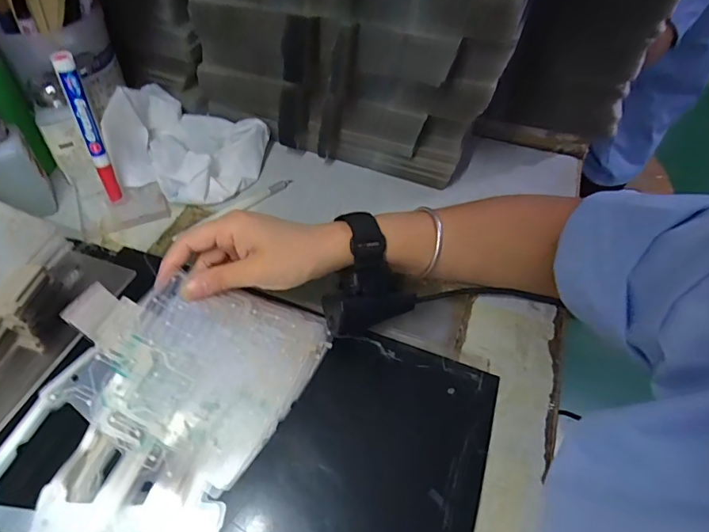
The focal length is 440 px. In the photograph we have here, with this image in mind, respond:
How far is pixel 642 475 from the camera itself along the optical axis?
0.218 metres

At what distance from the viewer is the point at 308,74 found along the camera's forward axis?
422mm

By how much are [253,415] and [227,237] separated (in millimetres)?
131

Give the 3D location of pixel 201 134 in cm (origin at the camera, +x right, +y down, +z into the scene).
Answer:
(-18.0, -15.5, 51.1)

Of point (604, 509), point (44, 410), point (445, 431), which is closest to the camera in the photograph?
point (604, 509)

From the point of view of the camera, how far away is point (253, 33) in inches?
16.89

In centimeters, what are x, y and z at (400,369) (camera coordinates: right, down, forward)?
(3.5, 8.1, 34.8)

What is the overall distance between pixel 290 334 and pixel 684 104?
1.011 metres

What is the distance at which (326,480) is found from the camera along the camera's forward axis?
290 millimetres

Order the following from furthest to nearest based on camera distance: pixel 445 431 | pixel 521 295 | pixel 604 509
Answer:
1. pixel 521 295
2. pixel 445 431
3. pixel 604 509

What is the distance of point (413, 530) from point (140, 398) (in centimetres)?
19.7

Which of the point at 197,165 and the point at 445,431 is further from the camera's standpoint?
the point at 197,165

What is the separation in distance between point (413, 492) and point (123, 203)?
38.7cm

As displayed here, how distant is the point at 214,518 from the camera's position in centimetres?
26.6

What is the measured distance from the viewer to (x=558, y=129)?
58.0 cm

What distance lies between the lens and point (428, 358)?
0.354m

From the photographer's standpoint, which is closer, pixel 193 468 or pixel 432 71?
pixel 193 468

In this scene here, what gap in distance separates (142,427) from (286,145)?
338mm

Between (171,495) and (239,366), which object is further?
(239,366)

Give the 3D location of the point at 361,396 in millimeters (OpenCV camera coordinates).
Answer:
(5, 99, 334)

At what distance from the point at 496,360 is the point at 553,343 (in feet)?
0.174

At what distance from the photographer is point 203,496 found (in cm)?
27.2

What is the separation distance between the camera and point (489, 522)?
0.282 m
